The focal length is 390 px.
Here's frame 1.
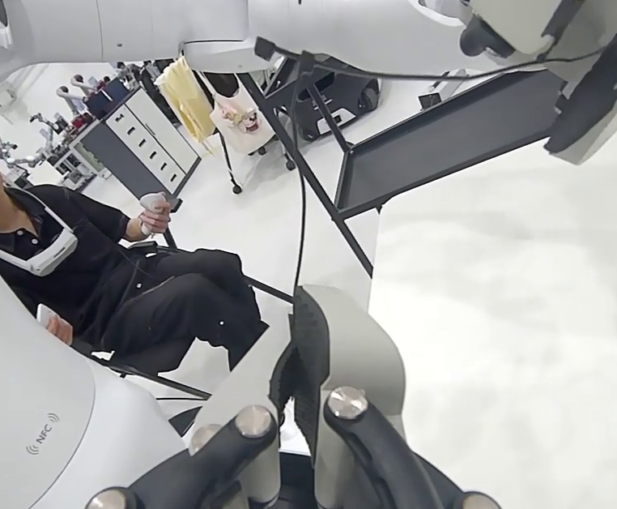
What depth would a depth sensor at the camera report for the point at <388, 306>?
443 millimeters
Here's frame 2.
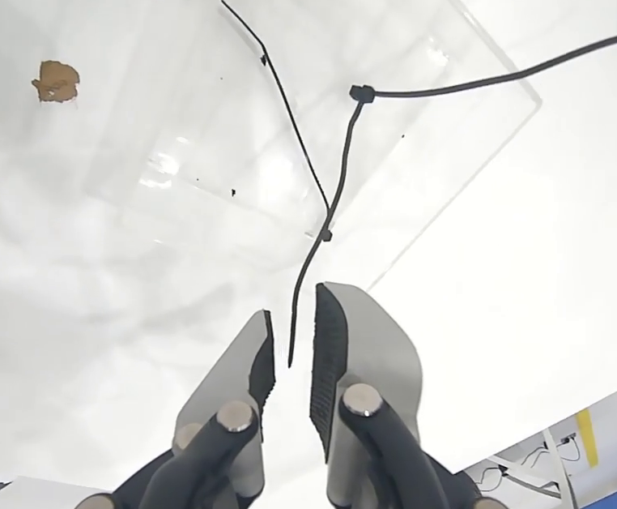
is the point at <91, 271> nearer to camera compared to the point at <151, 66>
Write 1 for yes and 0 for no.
0
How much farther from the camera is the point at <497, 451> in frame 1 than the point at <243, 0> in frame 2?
161 millimeters
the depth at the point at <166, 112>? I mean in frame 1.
2209 millimeters
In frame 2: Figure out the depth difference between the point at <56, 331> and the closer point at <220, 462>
113 millimeters
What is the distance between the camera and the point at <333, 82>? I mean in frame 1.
1587 millimeters
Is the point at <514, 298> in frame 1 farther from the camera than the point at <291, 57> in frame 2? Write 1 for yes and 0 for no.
1
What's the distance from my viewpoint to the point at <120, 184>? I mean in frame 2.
154 millimeters
